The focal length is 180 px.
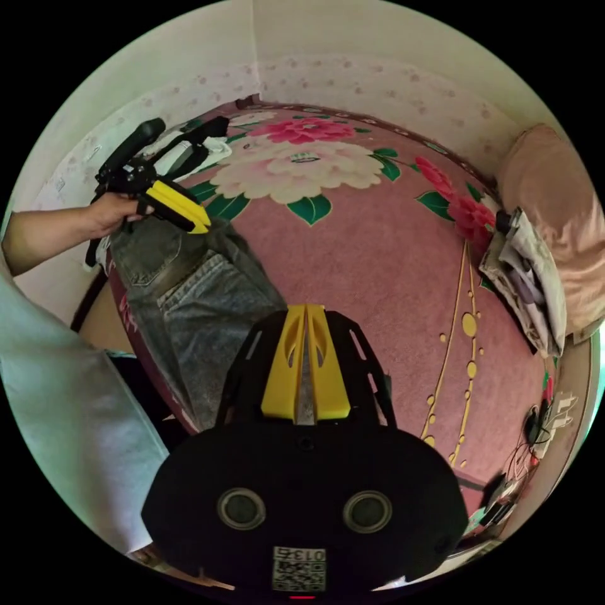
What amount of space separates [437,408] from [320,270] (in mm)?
347

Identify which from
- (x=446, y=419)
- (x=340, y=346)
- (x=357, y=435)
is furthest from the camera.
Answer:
(x=446, y=419)

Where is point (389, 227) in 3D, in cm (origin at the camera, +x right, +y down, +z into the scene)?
(21.1, -19.7, 38.2)

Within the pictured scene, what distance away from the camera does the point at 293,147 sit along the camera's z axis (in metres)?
0.548

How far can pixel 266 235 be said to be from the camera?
1.188ft

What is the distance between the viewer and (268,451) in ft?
0.138

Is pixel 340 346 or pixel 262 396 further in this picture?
pixel 340 346

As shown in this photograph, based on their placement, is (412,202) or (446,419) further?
(412,202)

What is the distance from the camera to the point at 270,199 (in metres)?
0.409

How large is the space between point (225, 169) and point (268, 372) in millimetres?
716

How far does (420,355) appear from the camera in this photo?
0.275 m

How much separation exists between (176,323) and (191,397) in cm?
13.6

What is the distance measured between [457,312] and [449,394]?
6.97 inches

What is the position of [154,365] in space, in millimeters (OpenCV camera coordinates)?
(-305, 118, 273)

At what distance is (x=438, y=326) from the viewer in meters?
0.294

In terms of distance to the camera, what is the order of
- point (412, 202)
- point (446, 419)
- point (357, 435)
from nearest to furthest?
point (357, 435), point (446, 419), point (412, 202)

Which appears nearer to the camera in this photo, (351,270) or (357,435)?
(357,435)

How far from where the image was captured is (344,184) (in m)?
0.443

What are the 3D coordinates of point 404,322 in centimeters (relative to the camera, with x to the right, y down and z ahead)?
(18.6, 2.9, 29.7)

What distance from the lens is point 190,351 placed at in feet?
0.859

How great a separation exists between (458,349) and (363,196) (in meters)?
0.451

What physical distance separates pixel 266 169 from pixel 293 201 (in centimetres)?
22.1

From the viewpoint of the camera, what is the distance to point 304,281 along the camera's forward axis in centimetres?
32.3
